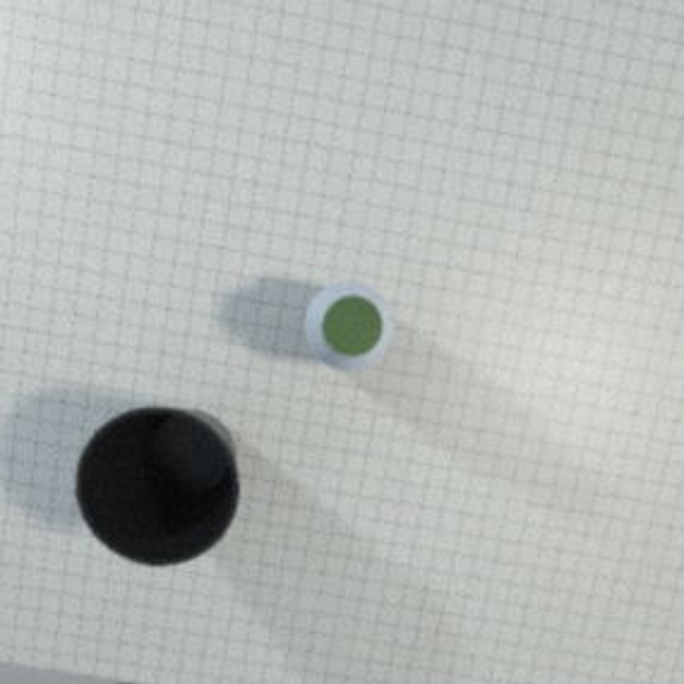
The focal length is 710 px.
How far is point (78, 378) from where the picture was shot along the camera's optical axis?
0.450m

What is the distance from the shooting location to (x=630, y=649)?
0.472m

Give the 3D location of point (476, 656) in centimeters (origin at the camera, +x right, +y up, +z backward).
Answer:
(9.3, -21.7, -46.6)

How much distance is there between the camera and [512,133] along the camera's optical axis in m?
0.463

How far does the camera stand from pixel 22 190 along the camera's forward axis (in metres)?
0.448

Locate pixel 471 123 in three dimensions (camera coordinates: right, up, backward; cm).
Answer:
(7.9, 13.1, -46.2)

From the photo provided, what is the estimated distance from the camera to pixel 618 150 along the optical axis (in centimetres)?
46.7

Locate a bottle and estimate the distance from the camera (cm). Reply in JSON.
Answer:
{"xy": [349, 325], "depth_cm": 35.7}

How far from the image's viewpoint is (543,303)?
0.465 m

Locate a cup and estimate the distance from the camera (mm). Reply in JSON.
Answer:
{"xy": [159, 483], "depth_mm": 446}

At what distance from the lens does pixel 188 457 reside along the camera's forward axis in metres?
0.451

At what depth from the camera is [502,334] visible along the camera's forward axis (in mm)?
464
